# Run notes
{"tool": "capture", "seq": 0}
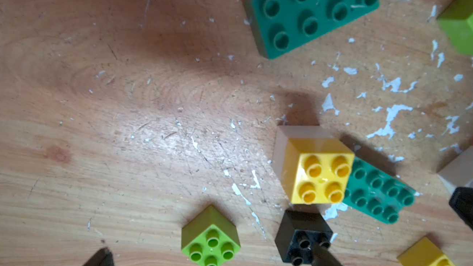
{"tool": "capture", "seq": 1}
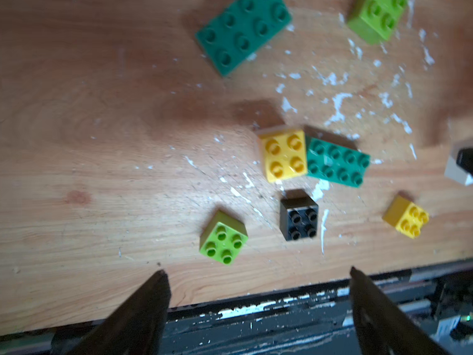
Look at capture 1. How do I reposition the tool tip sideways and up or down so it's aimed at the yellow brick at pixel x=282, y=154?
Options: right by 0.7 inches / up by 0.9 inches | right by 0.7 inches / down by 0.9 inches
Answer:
right by 0.7 inches / up by 0.9 inches
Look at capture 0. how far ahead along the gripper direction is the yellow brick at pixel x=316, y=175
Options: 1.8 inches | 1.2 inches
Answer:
1.8 inches
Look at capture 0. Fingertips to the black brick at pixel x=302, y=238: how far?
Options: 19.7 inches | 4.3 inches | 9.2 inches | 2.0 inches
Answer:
4.3 inches
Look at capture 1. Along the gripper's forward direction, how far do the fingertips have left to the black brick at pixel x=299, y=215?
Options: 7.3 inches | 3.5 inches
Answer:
3.5 inches
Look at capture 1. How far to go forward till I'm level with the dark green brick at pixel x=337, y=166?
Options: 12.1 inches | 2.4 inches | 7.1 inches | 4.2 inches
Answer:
4.2 inches
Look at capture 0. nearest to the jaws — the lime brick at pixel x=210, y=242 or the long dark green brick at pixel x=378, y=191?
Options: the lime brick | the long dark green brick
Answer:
the lime brick
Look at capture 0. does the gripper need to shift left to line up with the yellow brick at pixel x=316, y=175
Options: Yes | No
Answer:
No
